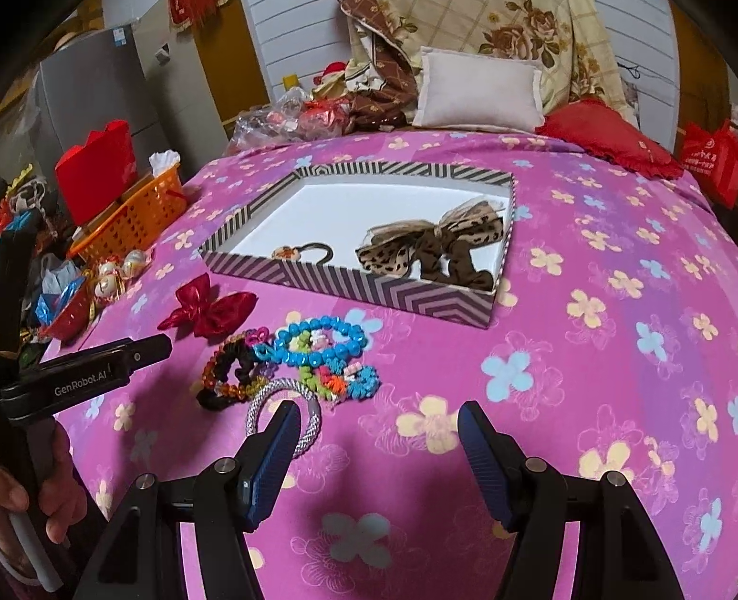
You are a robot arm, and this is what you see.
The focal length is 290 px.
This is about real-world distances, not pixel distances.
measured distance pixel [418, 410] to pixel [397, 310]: 87 mm.
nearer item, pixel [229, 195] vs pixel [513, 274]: Pixel [513, 274].
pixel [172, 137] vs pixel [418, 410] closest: Pixel [418, 410].
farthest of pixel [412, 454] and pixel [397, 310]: Pixel [397, 310].
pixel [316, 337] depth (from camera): 216 mm.
